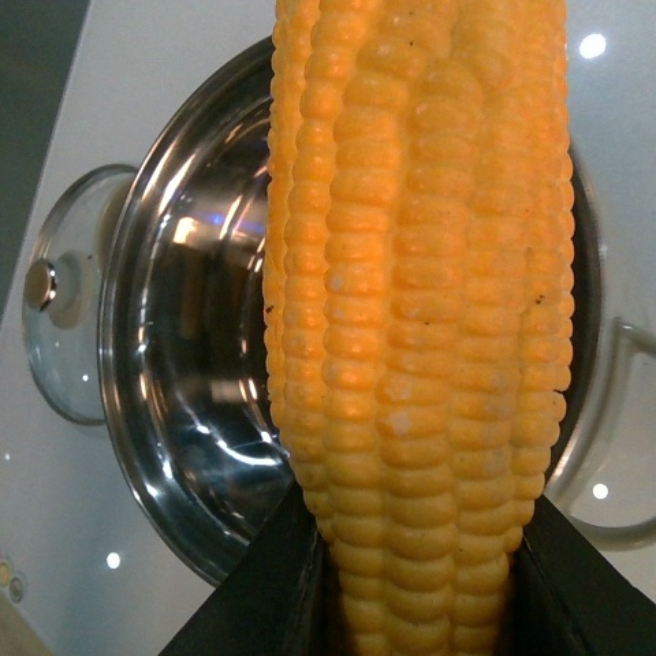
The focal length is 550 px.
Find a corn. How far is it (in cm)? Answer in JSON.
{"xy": [421, 313], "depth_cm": 6.7}
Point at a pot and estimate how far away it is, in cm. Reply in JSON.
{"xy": [144, 410], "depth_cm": 28.0}
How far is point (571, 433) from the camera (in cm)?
16.5
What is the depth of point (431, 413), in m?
0.067
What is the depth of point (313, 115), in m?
0.070
